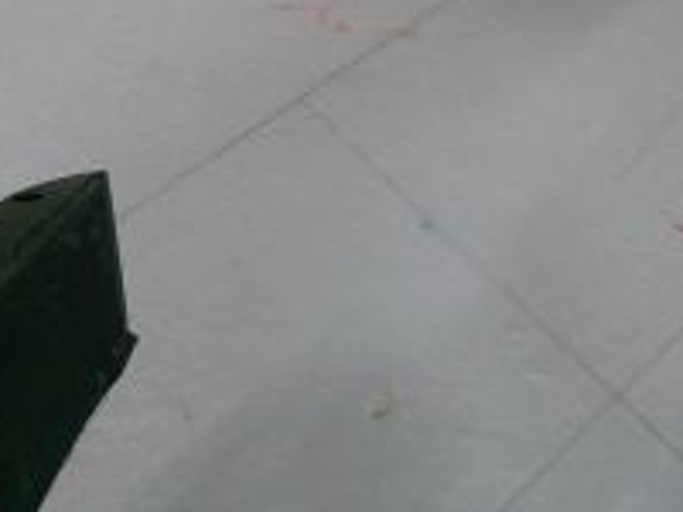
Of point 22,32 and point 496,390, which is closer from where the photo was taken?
point 496,390

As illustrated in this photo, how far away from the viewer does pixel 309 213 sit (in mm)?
154

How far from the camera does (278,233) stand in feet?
0.50

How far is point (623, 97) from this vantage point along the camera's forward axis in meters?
0.17

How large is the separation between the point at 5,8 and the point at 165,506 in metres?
0.13

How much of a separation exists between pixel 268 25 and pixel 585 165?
0.267 ft

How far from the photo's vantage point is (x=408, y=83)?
0.17 metres

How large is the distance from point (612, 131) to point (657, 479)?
0.252 feet

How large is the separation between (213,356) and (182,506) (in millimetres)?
27

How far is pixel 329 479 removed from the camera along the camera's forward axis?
0.13m

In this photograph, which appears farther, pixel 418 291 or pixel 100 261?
pixel 418 291

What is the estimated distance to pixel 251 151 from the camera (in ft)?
0.53

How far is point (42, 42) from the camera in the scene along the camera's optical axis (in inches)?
7.00

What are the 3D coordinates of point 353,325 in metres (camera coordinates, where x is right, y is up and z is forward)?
(0.002, -0.013, 0.141)

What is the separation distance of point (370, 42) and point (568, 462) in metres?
0.10

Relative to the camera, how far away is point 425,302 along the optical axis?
143mm

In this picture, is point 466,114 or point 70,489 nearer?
point 70,489

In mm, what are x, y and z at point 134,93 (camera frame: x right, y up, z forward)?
(-46, 36, 170)

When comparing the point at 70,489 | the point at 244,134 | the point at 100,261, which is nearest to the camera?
the point at 100,261

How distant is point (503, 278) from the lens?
0.478 feet

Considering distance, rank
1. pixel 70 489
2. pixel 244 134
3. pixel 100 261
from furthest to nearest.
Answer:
pixel 244 134 → pixel 70 489 → pixel 100 261

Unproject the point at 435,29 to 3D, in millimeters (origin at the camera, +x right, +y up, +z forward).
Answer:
(23, 54, 179)

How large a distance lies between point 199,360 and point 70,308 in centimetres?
5.5
